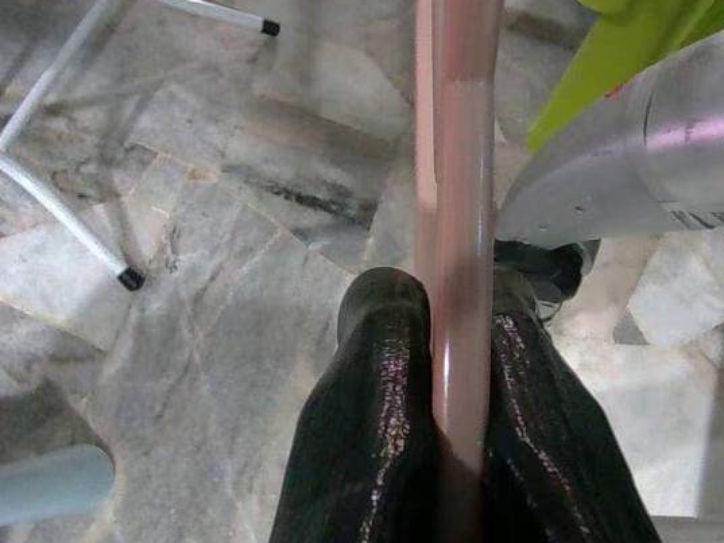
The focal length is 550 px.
[request] From this vantage point, how far off is the pink bar at pixel (457, 197)? Round it.
[reply] The depth is 7 centimetres.
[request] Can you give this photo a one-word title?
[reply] Grasp
[request] How far away from the viewer does the spot at pixel (428, 433) sit? Round it.
[reply] It's roughly 6 centimetres from the lens.
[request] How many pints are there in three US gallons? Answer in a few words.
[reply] 24 US pints
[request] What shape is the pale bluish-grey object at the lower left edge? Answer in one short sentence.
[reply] It looks like a cylinder with a rounded end.
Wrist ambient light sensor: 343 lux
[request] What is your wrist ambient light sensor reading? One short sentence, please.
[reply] My wrist ambient light sensor reads 343 lux.
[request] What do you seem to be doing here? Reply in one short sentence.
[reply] I seem to be gripping a pink pole between my fingers.
